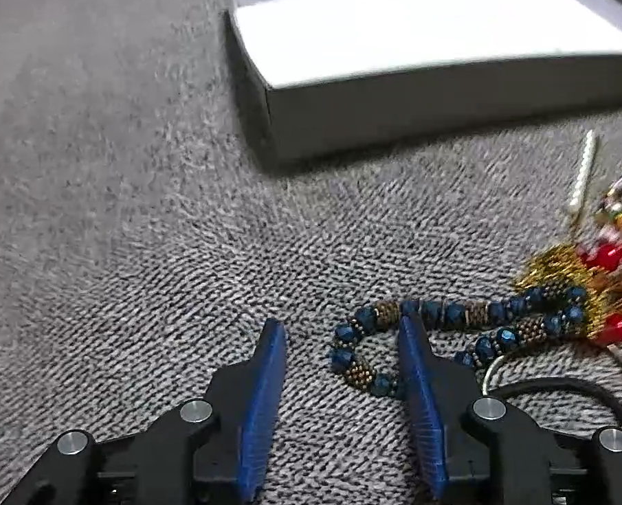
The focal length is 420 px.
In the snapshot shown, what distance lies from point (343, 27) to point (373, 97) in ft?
0.402

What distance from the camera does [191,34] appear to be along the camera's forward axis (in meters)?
0.241

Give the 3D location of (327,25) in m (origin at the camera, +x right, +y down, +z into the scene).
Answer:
(0.008, -0.142, 0.238)

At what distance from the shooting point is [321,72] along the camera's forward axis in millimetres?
204

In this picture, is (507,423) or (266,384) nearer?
(507,423)

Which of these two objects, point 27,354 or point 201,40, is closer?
point 27,354

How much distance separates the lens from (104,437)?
0.319 feet

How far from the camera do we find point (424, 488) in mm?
89

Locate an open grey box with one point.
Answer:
(482, 91)

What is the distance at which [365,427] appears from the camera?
99mm

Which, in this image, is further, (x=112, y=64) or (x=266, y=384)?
(x=112, y=64)

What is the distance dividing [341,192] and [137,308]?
0.080m

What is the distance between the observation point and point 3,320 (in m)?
0.120

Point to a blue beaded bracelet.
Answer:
[456,317]

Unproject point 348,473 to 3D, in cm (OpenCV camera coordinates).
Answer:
(0.8, 5.3, 9.2)

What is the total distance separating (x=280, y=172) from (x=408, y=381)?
0.094 metres

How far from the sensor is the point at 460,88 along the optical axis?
148mm

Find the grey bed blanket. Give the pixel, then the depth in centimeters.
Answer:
(34,221), 15.2 centimeters

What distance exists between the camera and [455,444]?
0.227ft

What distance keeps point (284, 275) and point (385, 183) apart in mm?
52
